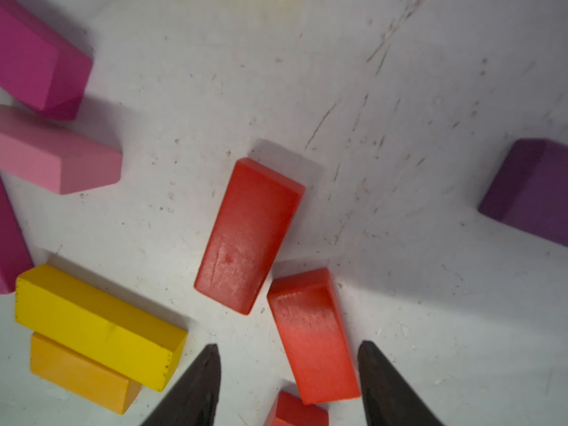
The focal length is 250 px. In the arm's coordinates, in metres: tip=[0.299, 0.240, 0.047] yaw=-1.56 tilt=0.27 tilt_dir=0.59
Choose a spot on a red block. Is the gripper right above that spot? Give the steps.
Red block: at (310, 336)
Spot straight below the gripper: (294, 326)
Error right in the image ≈ 0.008 m
Error up in the image ≈ -0.004 m
Image right, in the arm's axes = (cos(yaw), sin(yaw)) = (cos(-1.56), sin(-1.56)) = (0.011, -1.000)
Image up, in the arm's axes = (-sin(yaw), cos(yaw)) = (1.000, 0.011)
Move = error right · image right + error up · image up = 0.008 · (0.011, -1.000) + (-0.004) · (1.000, 0.011) = (-0.004, -0.008) m
Target = tip + move = (0.299, 0.240) + (-0.004, -0.008) = (0.295, 0.232) m
Distance to move = √((-0.004)² + (-0.008)²) = 0.009 m
Lined up (within 0.02 m)? 0.009 < 0.02, so yes
